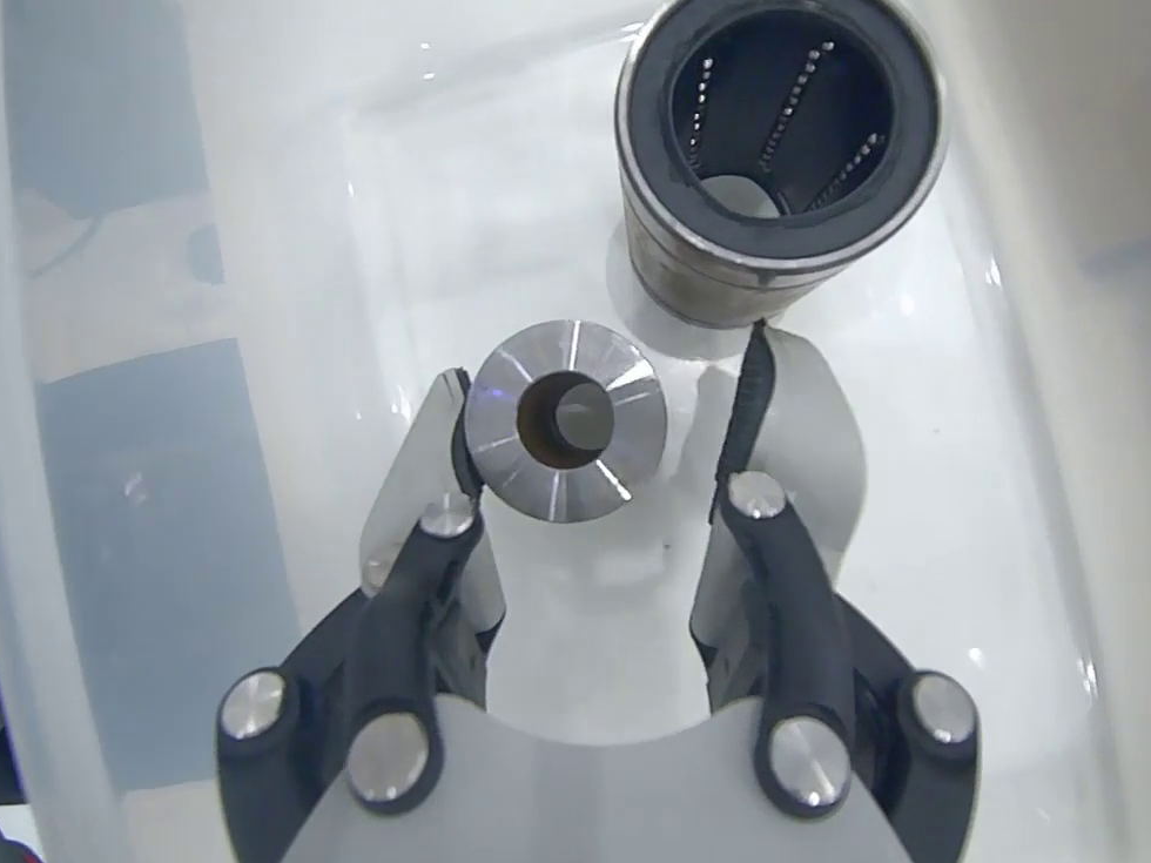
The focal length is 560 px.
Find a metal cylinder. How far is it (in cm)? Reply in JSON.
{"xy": [776, 121], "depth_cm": 11.6}
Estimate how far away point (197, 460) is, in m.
0.163
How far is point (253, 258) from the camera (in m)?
0.163
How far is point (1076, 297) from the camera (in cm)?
12.9
